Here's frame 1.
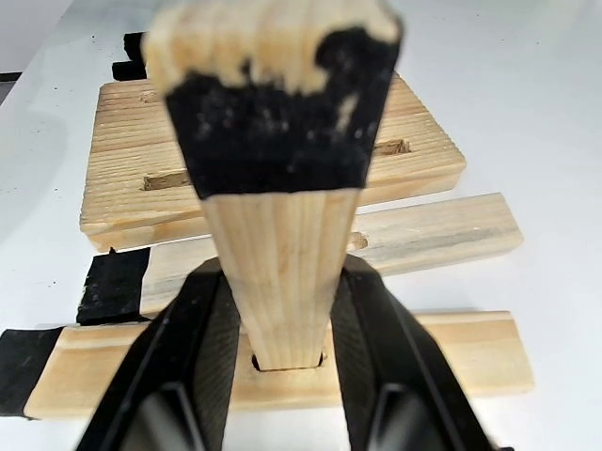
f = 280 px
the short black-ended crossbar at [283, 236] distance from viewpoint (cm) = 6
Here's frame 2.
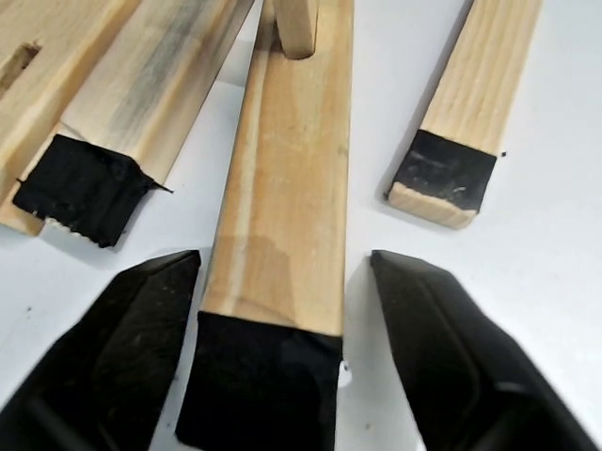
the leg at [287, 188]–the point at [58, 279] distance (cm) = 9
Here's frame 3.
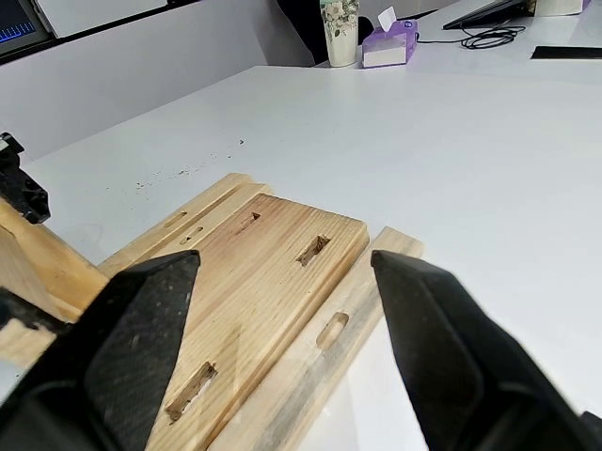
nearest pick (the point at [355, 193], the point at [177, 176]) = point at [355, 193]
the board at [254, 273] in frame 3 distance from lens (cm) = 21
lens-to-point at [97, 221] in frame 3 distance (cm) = 40
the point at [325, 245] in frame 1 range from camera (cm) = 6
